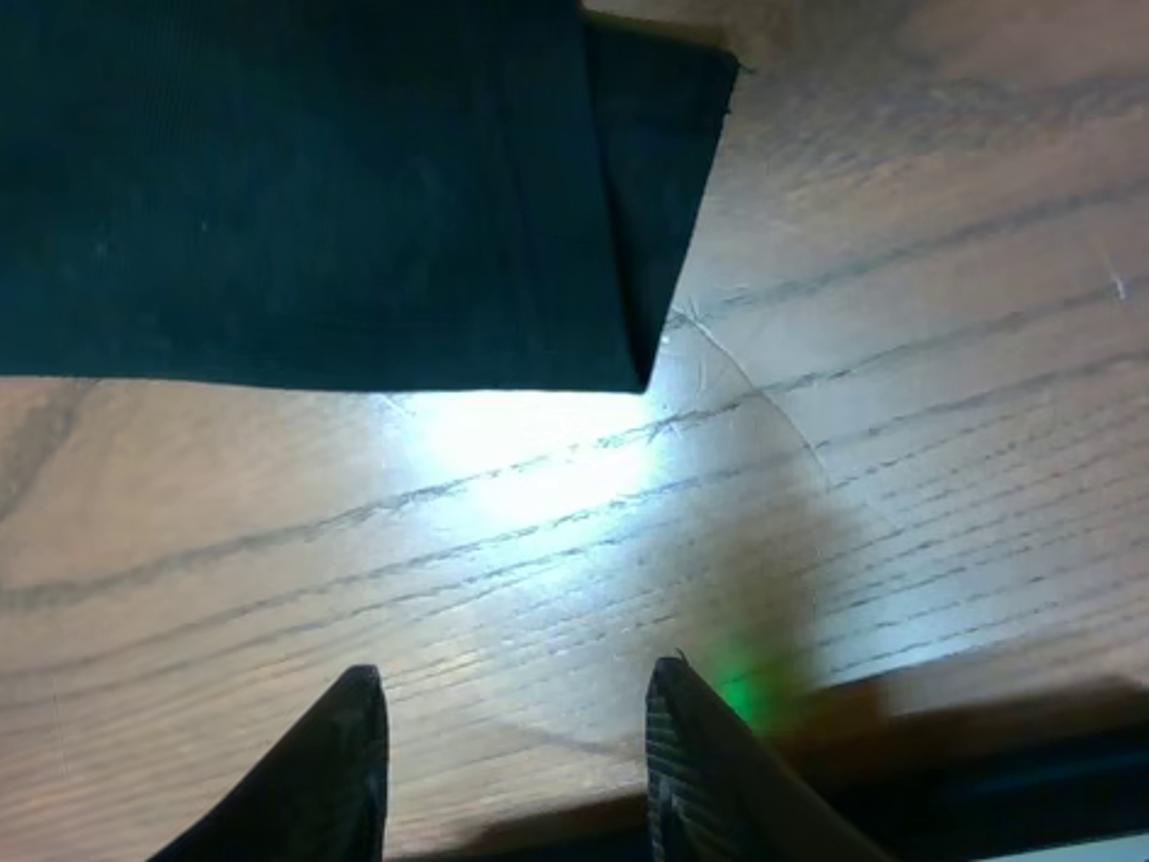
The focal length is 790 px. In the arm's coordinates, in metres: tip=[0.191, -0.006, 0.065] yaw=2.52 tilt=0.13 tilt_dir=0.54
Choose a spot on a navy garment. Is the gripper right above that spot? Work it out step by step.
Navy garment: pixel (271, 193)
Spot straight below the gripper: (534, 398)
Offset right in the picture ≈ -0.049 m
Offset up in the picture ≈ 0.042 m
Picture right, in the arm's axes = (cos(yaw), sin(yaw)) = (cos(2.52), sin(2.52)) = (-0.813, 0.582)
Picture up, in the arm's axes = (-sin(yaw), cos(yaw)) = (-0.582, -0.813)
Move = offset right * picture right + offset up * picture up = -0.049 * (-0.813, 0.582) + 0.042 * (-0.582, -0.813) = (0.015, -0.063) m
Target = tip + move = (0.191, -0.006) + (0.015, -0.063) = (0.206, -0.069) m
Distance to move = sqrt(0.015^2 + (-0.063)^2) = 0.065 m
Lined up (within 0.02 m)? 0.065 >= 0.02, so no
